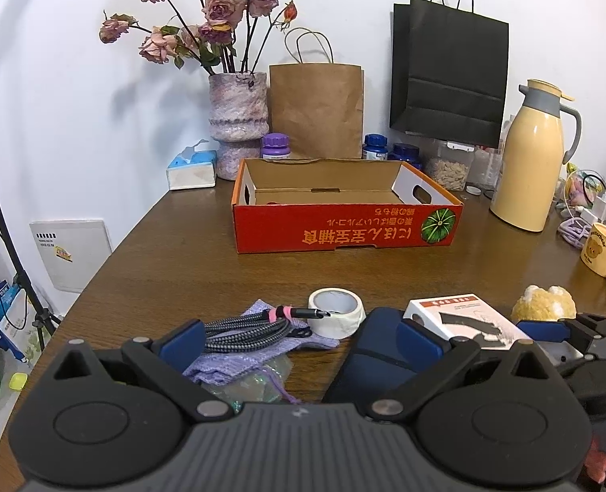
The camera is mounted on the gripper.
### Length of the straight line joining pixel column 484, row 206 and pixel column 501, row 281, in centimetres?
roughly 30.1 cm

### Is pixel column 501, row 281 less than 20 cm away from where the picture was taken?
no

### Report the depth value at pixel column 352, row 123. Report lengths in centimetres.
roughly 61.2 cm

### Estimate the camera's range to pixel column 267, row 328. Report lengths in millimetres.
roughly 206 mm

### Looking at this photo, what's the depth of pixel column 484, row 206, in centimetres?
roughly 58.4 cm

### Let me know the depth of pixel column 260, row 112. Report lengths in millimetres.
roughly 575 mm

